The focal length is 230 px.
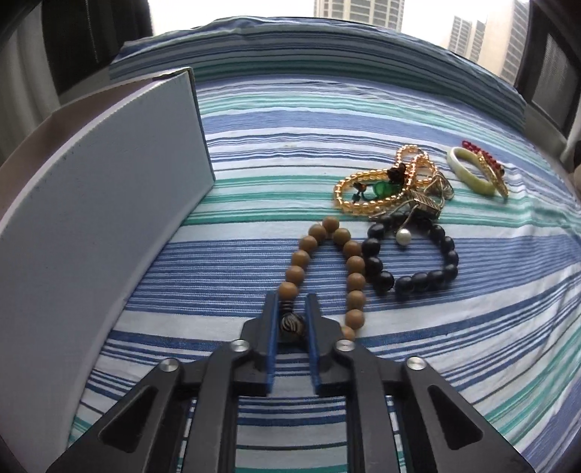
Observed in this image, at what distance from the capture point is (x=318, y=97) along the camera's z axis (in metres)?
0.30

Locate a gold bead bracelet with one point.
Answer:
[366,193]

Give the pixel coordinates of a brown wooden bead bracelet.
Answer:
[351,264]

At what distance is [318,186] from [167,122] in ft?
0.39

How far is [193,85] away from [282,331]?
0.506ft

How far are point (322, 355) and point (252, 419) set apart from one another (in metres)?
0.06

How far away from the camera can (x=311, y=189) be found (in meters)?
0.18

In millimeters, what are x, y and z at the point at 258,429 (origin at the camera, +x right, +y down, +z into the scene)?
(-16, 94, 83)

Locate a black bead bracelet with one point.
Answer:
[415, 268]

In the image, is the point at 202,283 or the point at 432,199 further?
the point at 432,199

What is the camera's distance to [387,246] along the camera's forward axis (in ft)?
0.48

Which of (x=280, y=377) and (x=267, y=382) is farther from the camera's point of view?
(x=280, y=377)

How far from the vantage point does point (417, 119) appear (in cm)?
28.0

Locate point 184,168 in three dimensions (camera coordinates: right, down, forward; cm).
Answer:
(-7.1, -4.6, 13.9)

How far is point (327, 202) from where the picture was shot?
0.17 metres

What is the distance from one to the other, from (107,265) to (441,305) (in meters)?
0.20

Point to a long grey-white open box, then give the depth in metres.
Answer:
(104, 219), 0.090 metres

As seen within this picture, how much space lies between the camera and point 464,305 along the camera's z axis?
4.70 inches

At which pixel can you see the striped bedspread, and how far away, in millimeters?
(479, 332), 107 millimeters

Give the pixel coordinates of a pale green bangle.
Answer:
(471,170)

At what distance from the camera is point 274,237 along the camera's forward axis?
150 millimetres

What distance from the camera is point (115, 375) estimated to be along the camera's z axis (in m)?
0.09
